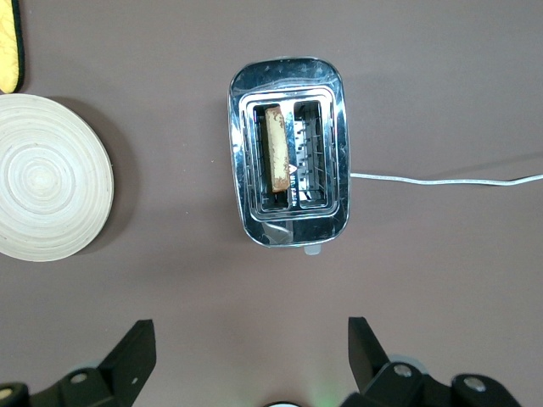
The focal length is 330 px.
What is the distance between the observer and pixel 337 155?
1.415ft

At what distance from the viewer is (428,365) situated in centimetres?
67.0

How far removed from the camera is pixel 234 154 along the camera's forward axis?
43.0cm

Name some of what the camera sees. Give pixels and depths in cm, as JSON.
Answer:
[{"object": "toaster", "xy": [288, 152], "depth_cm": 42.8}]

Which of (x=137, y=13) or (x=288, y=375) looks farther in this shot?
(x=288, y=375)

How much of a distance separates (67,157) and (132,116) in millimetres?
140

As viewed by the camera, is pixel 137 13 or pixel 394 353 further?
pixel 394 353

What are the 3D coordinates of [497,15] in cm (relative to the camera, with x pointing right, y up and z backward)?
(38.5, 32.5, -55.9)

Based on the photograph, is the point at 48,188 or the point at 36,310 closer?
the point at 48,188

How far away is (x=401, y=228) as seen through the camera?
2.045ft

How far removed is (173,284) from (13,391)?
57.5 centimetres

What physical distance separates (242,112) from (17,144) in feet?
1.517

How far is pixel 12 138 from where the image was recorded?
1.935ft

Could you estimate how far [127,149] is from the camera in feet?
1.997

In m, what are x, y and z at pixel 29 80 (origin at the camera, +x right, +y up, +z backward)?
(-0.444, 0.225, -0.591)

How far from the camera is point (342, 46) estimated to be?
1.873ft

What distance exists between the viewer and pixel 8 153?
1.964 ft

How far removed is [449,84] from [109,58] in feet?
1.991
